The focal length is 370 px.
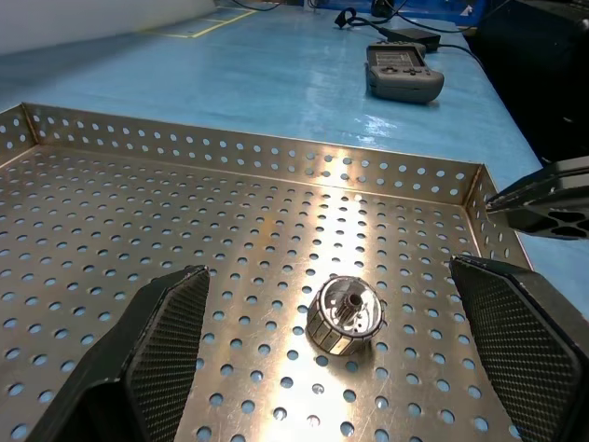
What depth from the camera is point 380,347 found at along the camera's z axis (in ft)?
0.71

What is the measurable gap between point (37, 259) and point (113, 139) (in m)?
0.14

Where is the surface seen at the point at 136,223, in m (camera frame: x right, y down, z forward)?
(-0.125, 0.002, 0.289)

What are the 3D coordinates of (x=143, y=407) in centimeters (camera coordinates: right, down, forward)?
(-2.6, 3.2, 6.2)

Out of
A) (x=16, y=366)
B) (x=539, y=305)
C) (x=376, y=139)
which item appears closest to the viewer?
(x=539, y=305)

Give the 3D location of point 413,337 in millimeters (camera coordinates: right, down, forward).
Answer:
(72, 71, 220)

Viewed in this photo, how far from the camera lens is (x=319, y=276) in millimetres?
257

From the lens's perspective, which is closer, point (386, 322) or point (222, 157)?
point (386, 322)

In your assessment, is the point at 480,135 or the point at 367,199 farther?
the point at 480,135

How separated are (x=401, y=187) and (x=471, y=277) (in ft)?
0.79

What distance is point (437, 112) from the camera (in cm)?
52.0

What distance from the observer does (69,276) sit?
9.66 inches

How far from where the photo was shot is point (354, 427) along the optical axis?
17.9cm

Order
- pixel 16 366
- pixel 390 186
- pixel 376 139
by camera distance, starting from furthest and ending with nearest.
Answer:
1. pixel 376 139
2. pixel 390 186
3. pixel 16 366

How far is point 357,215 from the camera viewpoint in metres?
0.31

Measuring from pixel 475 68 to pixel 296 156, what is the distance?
593 millimetres

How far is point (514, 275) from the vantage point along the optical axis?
0.08 metres

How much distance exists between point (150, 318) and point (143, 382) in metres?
0.01

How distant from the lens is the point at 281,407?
0.609ft

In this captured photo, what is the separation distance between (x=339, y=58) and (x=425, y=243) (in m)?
0.55

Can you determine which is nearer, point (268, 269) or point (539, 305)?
point (539, 305)

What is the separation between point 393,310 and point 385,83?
389 mm

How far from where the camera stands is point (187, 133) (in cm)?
34.4
